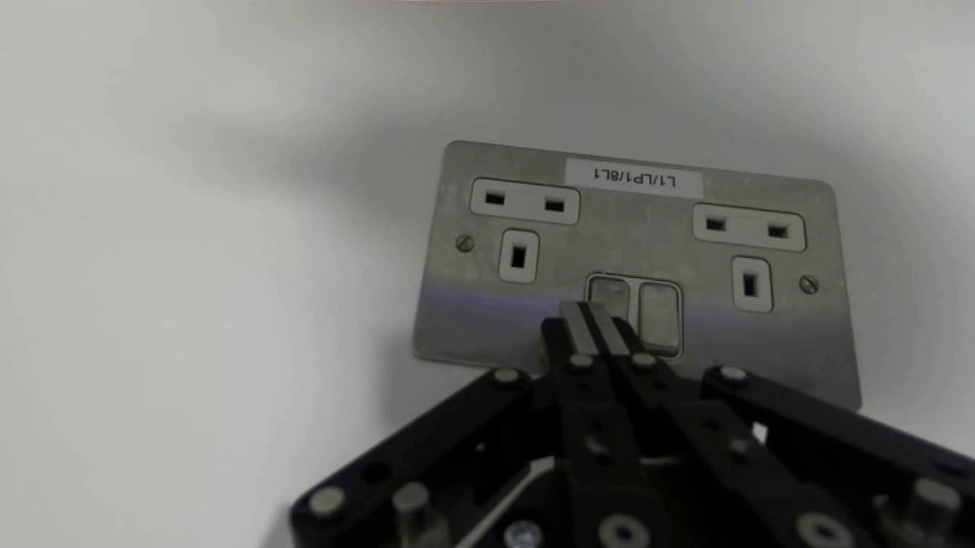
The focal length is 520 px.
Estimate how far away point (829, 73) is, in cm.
21.6
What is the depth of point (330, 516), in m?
0.081
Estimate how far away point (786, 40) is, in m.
0.222
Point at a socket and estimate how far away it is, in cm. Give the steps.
Pixel: (640, 243)
Edges: (427, 247), (848, 297)
Apparent span = sqrt((848 - 427)^2 + (297 - 247)^2) = 424 px
Actual span: about 14.6 cm
Distance = focal length * actual span / apparent span = 520 * 14.6 / 424 = 17.9 cm
